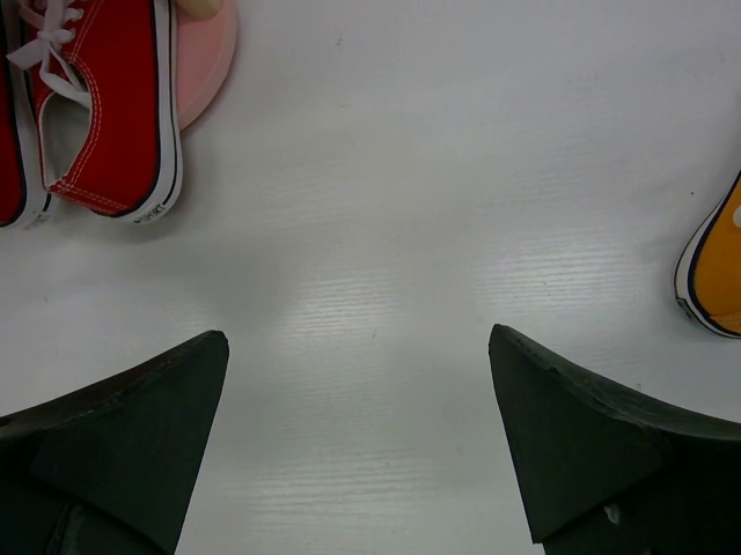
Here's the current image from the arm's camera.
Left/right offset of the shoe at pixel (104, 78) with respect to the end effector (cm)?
My estimate is 15.2cm left.
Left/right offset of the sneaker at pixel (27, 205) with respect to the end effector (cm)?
My estimate is 22.8cm left.
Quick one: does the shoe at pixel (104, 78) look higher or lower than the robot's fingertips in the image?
The shoe at pixel (104, 78) is higher in the image.
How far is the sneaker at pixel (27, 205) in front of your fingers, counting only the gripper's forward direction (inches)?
6.2in in the pointing direction.
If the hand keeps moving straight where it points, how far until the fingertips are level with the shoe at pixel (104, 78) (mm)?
Roughly 183mm.
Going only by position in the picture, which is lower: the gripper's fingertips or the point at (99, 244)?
The gripper's fingertips are lower in the picture.
